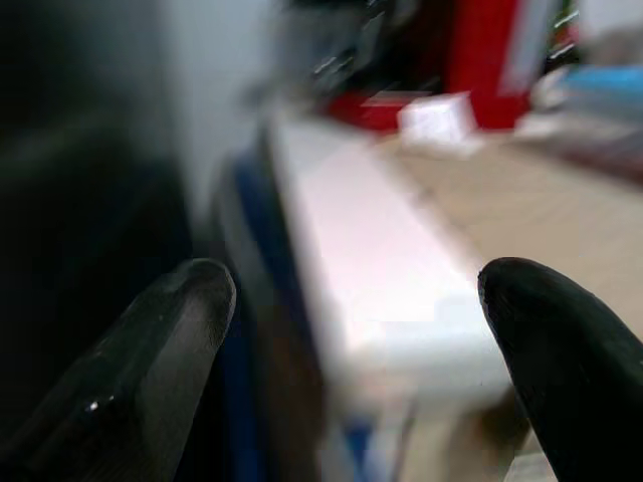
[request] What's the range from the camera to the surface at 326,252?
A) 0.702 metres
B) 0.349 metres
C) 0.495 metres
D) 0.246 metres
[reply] D
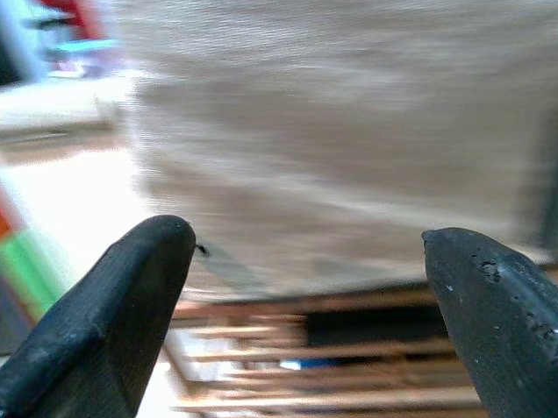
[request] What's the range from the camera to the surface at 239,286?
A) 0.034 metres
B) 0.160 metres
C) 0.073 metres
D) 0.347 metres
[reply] D
